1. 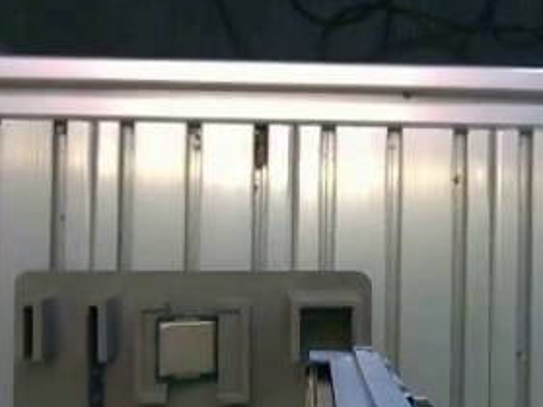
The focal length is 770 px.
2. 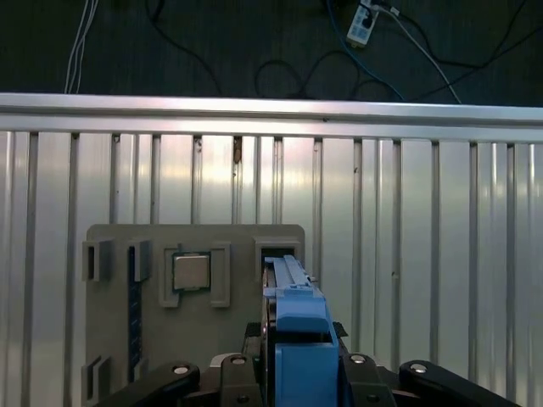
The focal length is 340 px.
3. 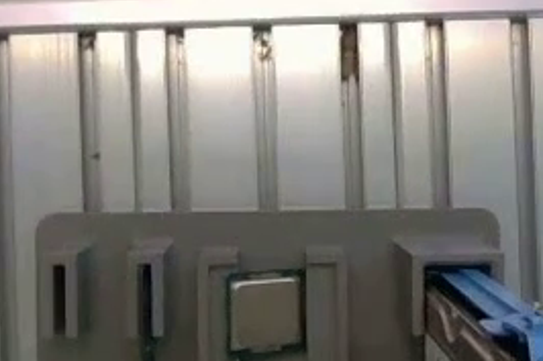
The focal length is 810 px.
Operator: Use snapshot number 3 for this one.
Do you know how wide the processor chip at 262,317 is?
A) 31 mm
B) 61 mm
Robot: A
